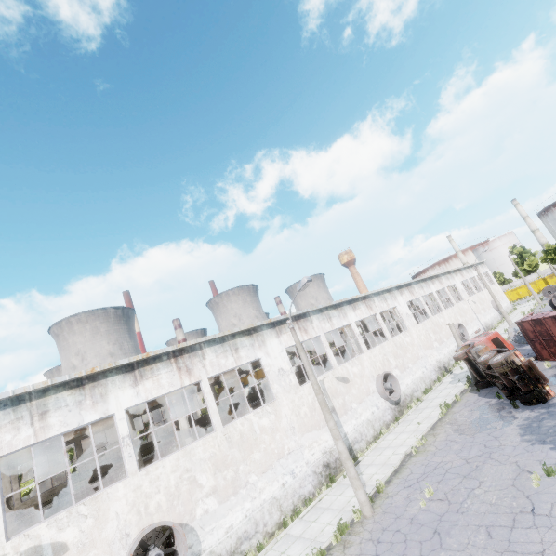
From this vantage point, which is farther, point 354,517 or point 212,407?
point 212,407

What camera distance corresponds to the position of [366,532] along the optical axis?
38.6 ft

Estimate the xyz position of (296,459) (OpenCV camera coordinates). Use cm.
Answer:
(104, 1026, 1681)

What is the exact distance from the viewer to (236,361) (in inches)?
688

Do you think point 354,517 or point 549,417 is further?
point 549,417

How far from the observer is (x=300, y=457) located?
1701 centimetres

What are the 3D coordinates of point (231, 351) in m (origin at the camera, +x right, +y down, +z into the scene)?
(-2.68, 4.40, 17.58)

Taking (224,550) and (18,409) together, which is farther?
(224,550)

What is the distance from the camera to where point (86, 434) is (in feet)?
87.2

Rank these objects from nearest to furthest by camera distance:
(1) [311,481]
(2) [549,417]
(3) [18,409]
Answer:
1. (3) [18,409]
2. (2) [549,417]
3. (1) [311,481]

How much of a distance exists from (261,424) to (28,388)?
10.7 m

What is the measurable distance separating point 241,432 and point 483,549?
10619 millimetres

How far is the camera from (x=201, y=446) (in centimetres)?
1443

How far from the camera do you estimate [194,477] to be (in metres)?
13.7

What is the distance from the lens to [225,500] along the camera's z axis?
1398 centimetres

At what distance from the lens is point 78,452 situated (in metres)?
25.8

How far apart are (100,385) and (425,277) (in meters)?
35.2

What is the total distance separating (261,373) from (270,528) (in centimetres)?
1075

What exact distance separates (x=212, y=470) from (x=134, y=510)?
3404mm

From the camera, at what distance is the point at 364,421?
68.7ft

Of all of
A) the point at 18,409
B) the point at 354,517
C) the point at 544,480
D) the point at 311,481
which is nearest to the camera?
the point at 544,480

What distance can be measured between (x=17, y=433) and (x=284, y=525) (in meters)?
12.2

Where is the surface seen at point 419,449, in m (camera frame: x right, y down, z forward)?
(7.93, 9.63, 16.57)
